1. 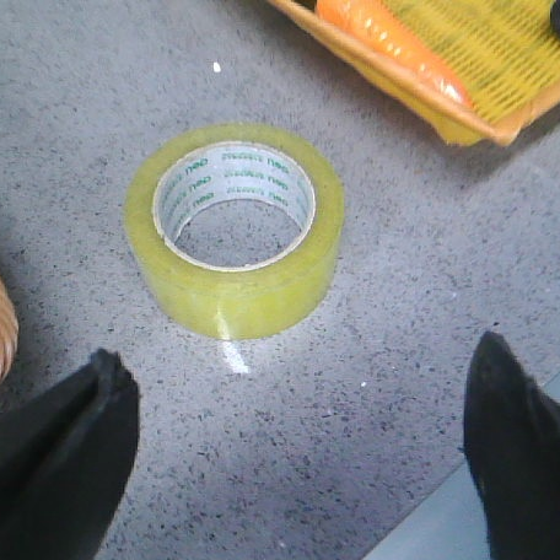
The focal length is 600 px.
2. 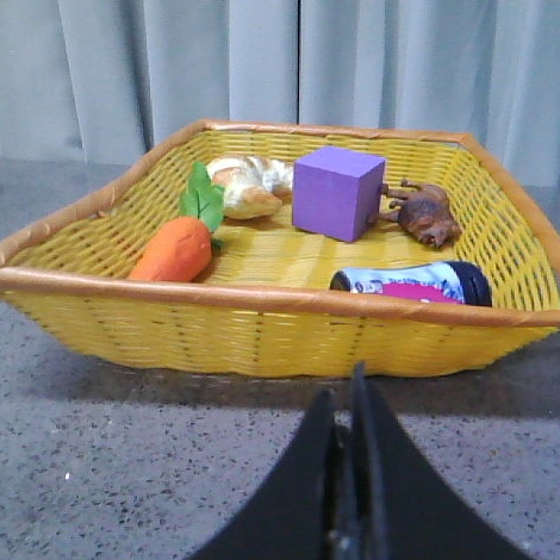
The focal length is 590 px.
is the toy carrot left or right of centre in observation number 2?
left
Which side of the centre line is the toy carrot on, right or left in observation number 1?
right
